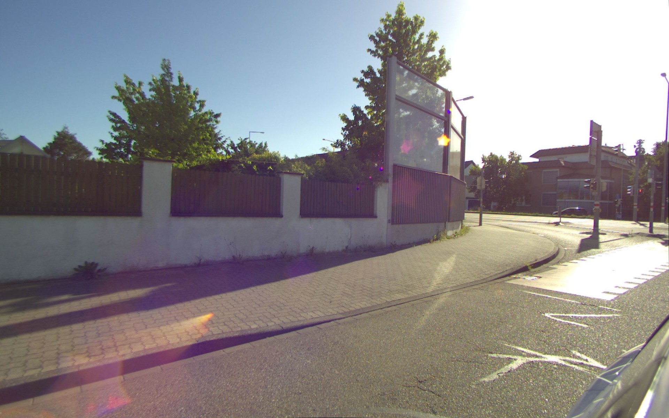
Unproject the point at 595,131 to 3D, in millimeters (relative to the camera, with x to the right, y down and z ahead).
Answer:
(17445, -4632, 22748)

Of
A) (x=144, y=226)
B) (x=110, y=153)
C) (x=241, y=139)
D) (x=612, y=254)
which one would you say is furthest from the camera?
(x=241, y=139)

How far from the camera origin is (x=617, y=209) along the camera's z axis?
57.3m

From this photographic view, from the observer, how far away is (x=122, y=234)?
6160mm

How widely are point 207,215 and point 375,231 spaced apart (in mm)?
4843

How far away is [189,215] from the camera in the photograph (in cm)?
686

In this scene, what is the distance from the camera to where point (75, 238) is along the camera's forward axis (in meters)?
5.77

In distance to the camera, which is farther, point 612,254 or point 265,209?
point 612,254

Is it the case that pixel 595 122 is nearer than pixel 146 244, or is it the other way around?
pixel 146 244

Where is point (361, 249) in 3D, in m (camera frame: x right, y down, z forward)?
(0.85, 1.17, 9.37)

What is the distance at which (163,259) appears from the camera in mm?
6635

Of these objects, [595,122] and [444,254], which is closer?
[444,254]

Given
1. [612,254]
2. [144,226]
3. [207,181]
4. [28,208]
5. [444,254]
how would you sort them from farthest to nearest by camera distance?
1. [612,254]
2. [444,254]
3. [207,181]
4. [144,226]
5. [28,208]

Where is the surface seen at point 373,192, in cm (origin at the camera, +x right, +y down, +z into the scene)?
(127, -35, 1007)

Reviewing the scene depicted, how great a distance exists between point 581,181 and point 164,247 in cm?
6570

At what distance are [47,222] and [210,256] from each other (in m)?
2.73

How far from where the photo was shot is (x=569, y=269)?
8.29 meters

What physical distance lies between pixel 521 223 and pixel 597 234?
20.6 feet

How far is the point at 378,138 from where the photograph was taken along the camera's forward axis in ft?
37.9

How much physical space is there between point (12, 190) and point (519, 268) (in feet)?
32.4

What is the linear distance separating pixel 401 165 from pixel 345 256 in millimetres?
3525

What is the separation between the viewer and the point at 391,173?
9659 mm

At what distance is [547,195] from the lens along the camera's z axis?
5976 centimetres
